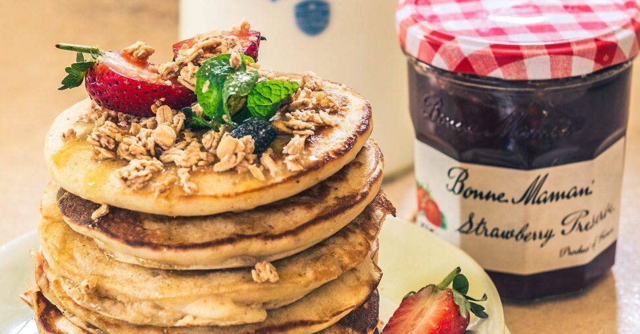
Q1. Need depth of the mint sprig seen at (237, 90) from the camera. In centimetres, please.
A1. 35.8 cm.

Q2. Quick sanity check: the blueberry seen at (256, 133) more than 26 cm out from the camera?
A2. Yes.

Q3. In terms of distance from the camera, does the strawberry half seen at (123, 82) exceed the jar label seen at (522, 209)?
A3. No.

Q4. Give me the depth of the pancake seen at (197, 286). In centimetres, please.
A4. 35.3 cm.

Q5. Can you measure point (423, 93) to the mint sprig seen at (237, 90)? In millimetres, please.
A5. 123 mm.

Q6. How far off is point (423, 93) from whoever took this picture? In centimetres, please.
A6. 46.3 cm.

